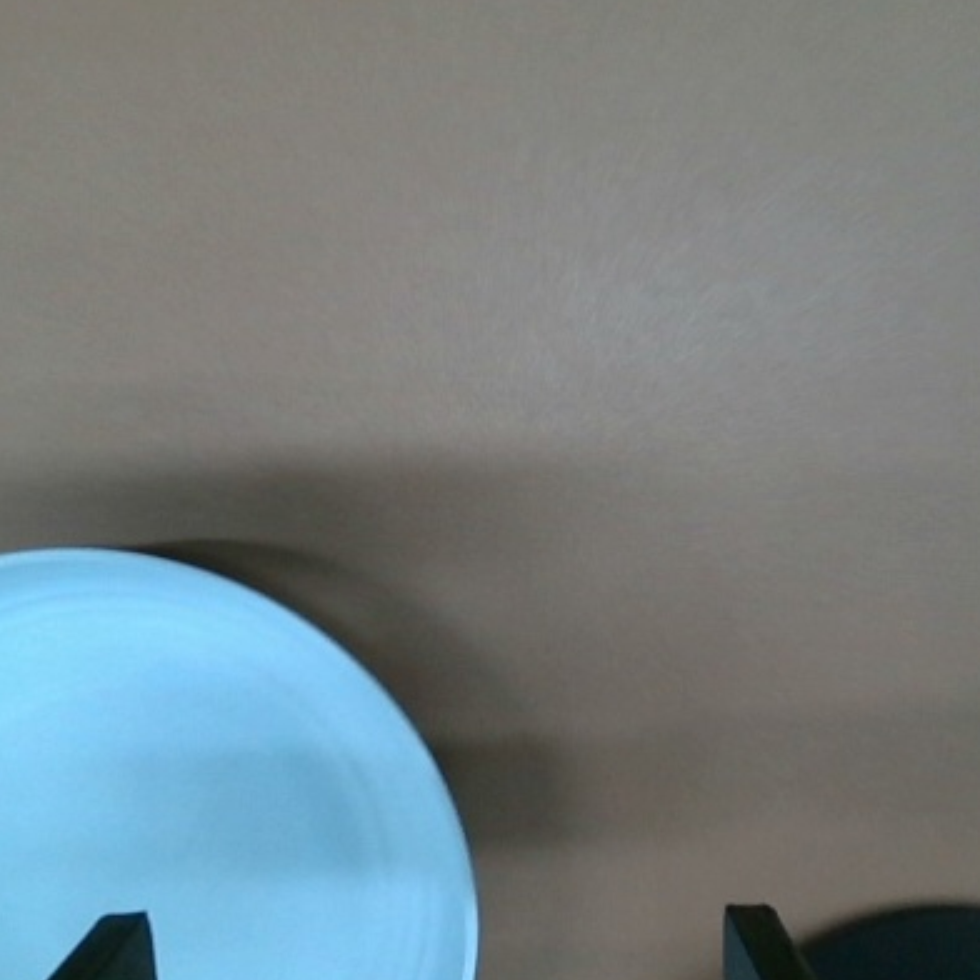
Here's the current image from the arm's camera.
(1) If we only count the gripper's forward direction, how far is the blue plate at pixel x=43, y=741 from the fingertips?
a. 204 millimetres
b. 101 millimetres
c. 50 millimetres
Solution: b
(2) how far left-right is the blue plate relative to the hand
a. 114 millimetres to the right
b. 114 millimetres to the left
Solution: b
(3) Looking through the gripper camera, what's the vertical distance between the gripper's aim line and the blue plate?
Solution: 3 millimetres up.
